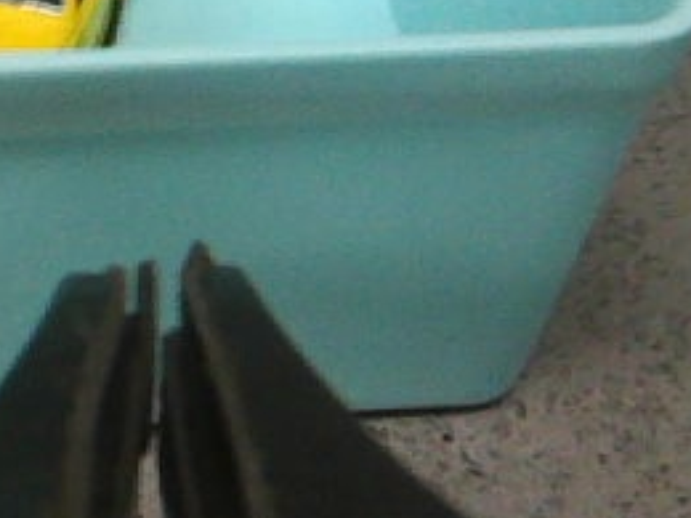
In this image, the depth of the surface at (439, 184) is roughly 21.1 centimetres.
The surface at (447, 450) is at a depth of 26.6 centimetres.
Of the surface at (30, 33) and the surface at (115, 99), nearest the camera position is the surface at (115, 99).
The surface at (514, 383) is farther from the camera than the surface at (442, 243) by 4.6 centimetres.
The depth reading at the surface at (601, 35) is 19.1 centimetres.
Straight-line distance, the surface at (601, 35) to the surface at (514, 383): 9.7 centimetres.
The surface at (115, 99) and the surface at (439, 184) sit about 5.6 centimetres from each other.
